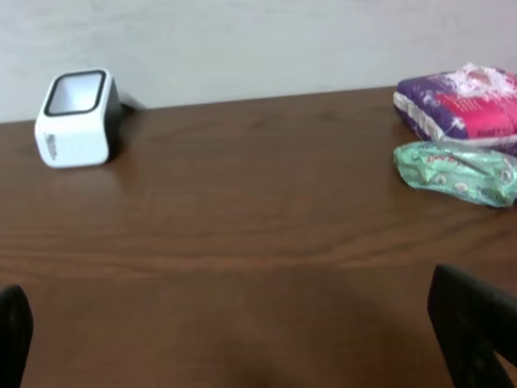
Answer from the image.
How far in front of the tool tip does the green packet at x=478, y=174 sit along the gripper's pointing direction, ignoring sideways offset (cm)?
24.2cm
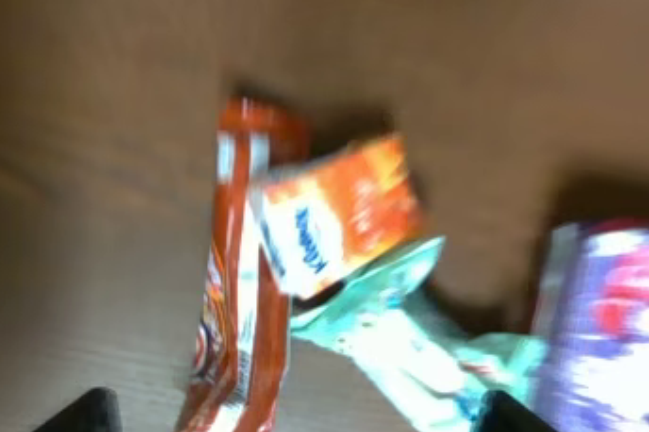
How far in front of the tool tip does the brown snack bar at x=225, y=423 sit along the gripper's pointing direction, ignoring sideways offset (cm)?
13.6cm
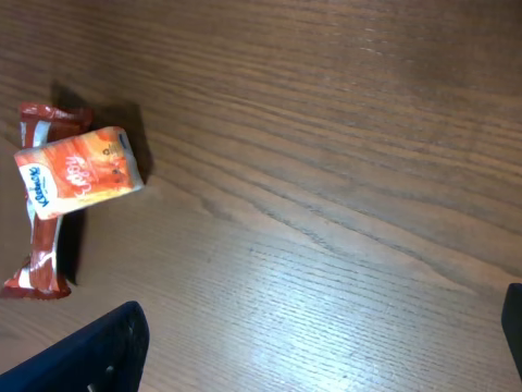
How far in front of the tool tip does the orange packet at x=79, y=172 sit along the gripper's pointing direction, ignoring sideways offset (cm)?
16.7cm
